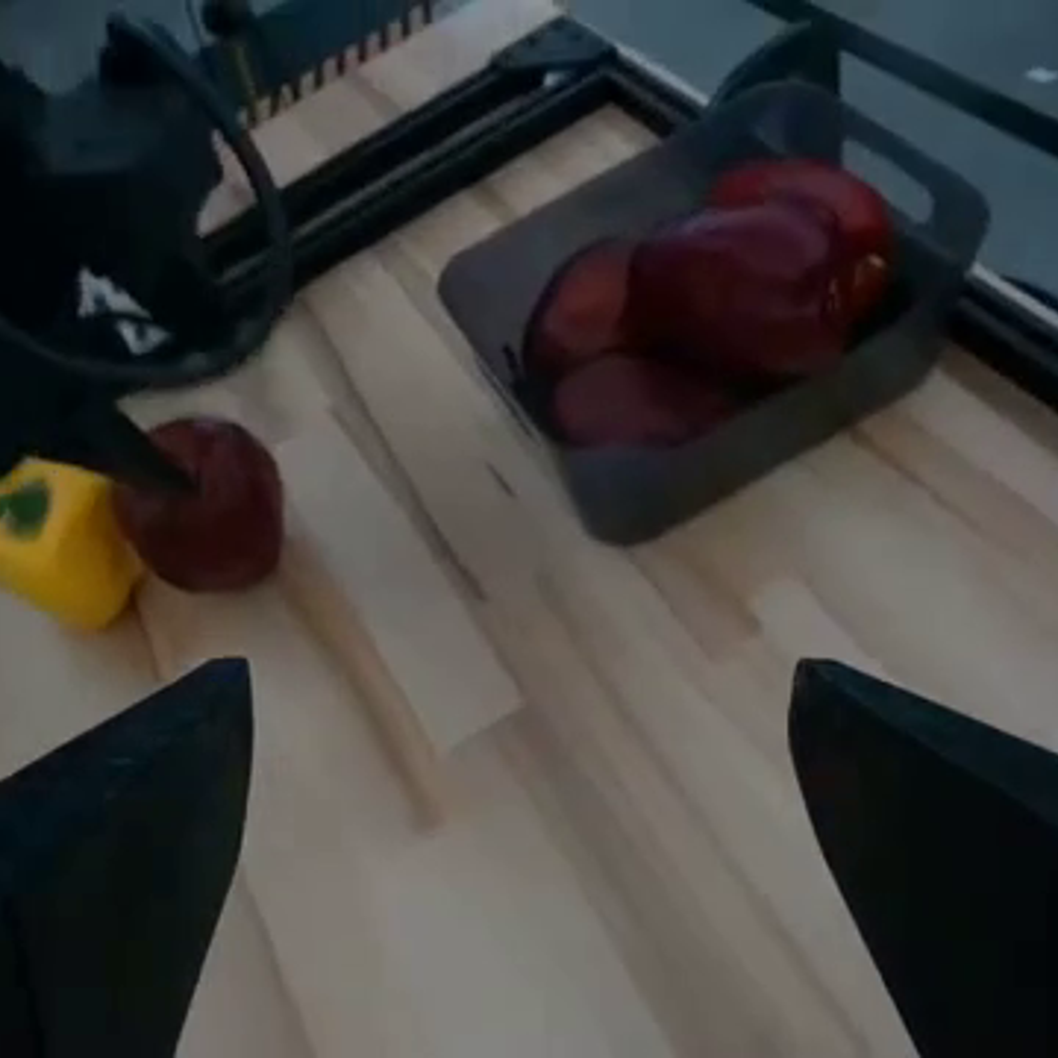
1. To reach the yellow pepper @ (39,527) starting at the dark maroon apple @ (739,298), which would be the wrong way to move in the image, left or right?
Right
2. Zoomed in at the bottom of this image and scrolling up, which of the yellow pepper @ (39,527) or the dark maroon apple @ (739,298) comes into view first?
The yellow pepper
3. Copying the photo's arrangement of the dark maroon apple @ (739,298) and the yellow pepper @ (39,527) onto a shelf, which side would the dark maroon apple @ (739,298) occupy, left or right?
Right
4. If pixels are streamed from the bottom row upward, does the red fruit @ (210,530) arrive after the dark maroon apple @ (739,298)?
No
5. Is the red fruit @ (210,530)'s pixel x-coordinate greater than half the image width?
No
